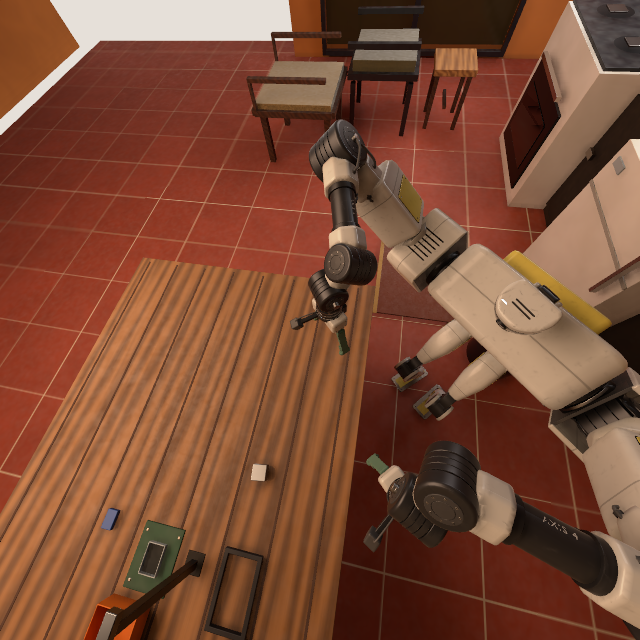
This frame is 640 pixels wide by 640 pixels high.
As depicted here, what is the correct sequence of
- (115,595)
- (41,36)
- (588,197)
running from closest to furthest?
(115,595) → (588,197) → (41,36)

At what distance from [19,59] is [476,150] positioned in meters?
5.883

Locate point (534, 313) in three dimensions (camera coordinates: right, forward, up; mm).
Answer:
(379, 486, 12)

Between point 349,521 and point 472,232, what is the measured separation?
227.0 cm

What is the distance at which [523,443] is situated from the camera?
1.604m

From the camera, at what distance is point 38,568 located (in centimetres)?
82.1

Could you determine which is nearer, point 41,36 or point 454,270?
point 454,270

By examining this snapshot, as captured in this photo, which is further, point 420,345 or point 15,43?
point 15,43

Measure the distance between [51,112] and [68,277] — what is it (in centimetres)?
289.0

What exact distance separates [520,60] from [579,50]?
2.290m

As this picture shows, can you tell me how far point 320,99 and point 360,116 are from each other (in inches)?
38.56

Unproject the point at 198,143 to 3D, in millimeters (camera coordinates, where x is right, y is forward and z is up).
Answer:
(-1347, 3043, 1956)

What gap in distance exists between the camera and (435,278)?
2.436ft

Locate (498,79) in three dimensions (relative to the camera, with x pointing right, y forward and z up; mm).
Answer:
(2067, 3179, 2785)

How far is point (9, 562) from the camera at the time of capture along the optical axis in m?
0.832

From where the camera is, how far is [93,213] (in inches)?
105.43

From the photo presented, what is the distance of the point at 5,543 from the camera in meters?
0.853

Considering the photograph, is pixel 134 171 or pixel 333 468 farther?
pixel 134 171

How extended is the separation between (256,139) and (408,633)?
401.6 cm

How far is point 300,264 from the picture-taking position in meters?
2.254

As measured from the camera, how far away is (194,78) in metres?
3.656

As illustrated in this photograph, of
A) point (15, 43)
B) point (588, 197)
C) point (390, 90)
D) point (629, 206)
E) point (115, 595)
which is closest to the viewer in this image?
point (115, 595)

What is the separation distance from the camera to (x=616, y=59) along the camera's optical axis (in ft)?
5.059
